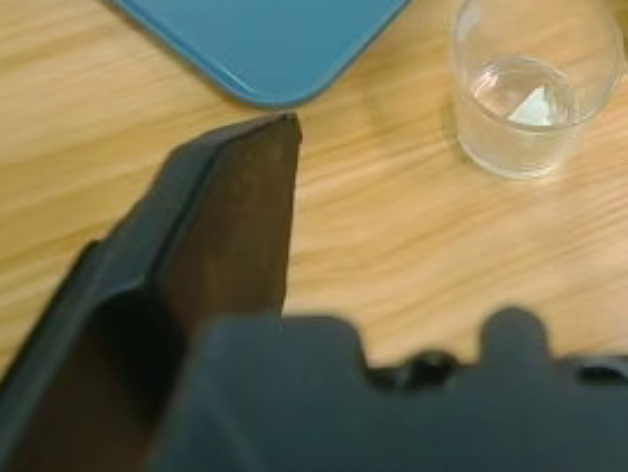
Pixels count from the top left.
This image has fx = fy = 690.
How far back from the lens is pixel (x=184, y=36)?
[1] 14.9 inches
[2] 57.5 inches
[3] 29.3 inches
[4] 113.1 inches
=> [1]
Give the depth of pixel (x=412, y=282) relative to the camera.
[1] 13.2 inches
[2] 7.3 inches
=> [1]
Is the distance from the camera to pixel (x=568, y=224) smaller than the distance from the camera to pixel (x=112, y=282)?
[1] Yes
[2] No
=> [2]
